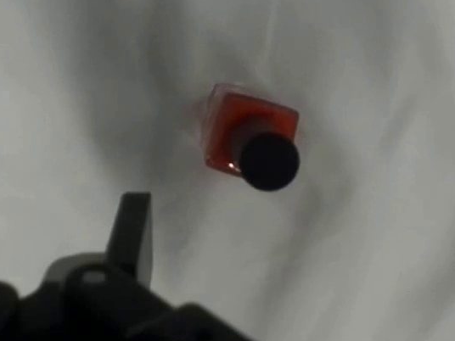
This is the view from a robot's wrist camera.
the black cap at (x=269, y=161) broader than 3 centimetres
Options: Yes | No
No
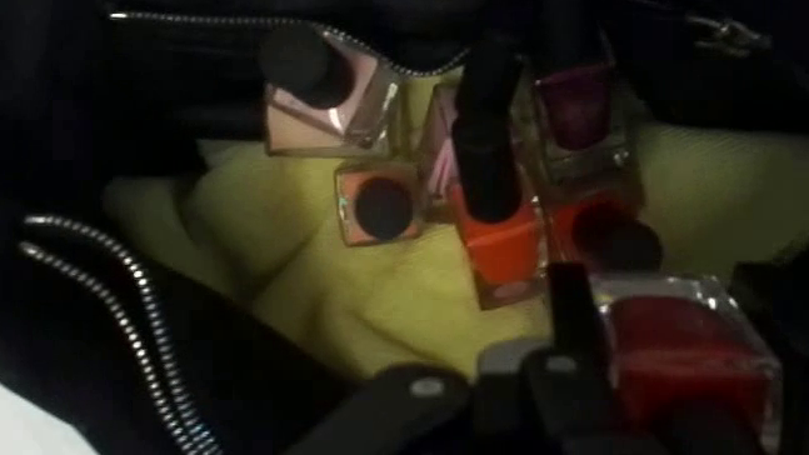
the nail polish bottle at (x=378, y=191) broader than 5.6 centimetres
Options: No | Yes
No
